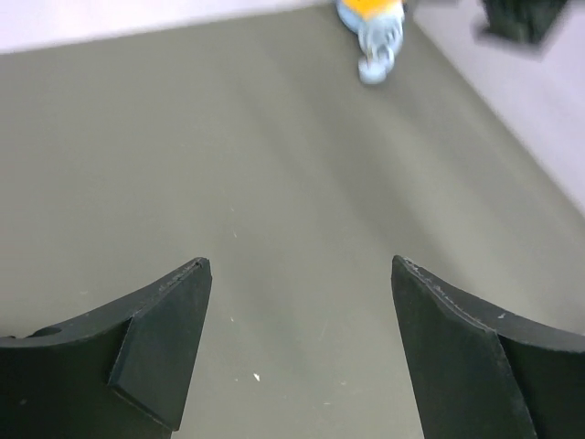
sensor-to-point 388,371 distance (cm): 33.6
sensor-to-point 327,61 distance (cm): 50.1
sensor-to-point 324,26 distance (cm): 53.4
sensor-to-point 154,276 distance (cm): 31.1
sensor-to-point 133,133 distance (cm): 36.4
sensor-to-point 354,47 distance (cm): 53.3
